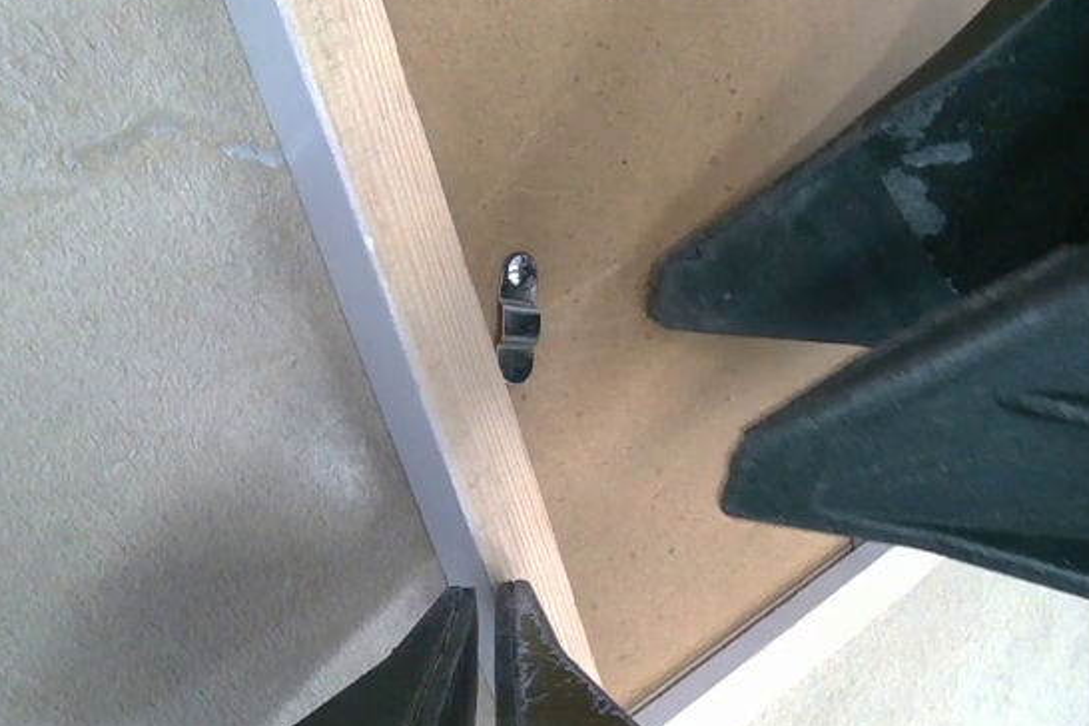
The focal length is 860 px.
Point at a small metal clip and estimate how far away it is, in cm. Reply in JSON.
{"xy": [517, 294], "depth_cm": 15.0}
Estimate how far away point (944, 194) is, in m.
0.15
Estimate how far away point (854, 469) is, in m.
0.11
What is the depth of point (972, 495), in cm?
10.9
